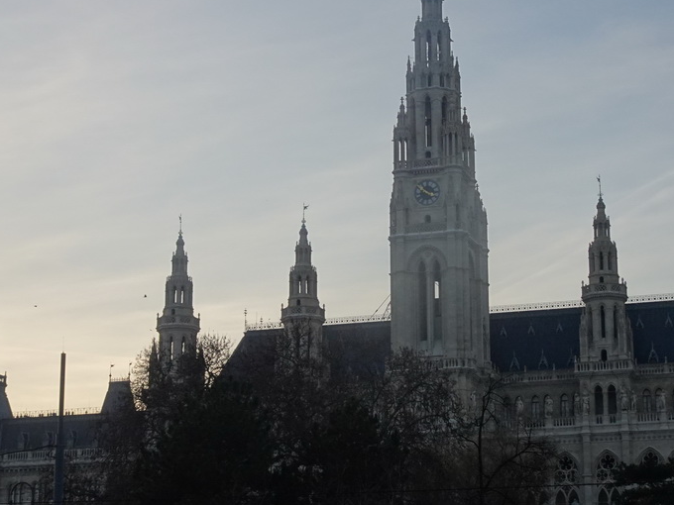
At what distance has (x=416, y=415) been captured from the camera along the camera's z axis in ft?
244

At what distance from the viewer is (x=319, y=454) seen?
51513 mm

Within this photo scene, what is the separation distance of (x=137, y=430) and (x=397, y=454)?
782 inches

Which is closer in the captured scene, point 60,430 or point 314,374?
point 60,430

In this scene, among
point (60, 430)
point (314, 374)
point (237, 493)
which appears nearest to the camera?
point (60, 430)

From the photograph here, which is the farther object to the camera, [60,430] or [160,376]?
[160,376]

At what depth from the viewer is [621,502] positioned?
260 feet

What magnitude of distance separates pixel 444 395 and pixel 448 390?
4714 mm

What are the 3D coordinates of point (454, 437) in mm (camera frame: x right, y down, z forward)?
(5741, 9030, 71010)

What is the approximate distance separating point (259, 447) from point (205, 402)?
3.04m

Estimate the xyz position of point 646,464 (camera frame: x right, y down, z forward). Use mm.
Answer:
(16648, 11436, 77744)

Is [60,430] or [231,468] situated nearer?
[60,430]

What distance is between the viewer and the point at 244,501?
47895 millimetres

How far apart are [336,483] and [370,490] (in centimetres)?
337

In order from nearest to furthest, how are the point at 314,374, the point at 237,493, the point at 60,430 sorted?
the point at 60,430 < the point at 237,493 < the point at 314,374

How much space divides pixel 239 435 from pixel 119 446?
19133 mm

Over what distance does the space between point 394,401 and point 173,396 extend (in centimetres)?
1040

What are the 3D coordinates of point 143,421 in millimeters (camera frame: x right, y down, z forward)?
(-8883, 7750, 67354)

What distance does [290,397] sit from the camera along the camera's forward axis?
6278 centimetres

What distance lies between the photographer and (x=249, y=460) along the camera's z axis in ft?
163

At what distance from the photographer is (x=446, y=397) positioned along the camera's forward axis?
7222 centimetres

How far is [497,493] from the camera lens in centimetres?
5050

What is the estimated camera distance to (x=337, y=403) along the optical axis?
6405cm
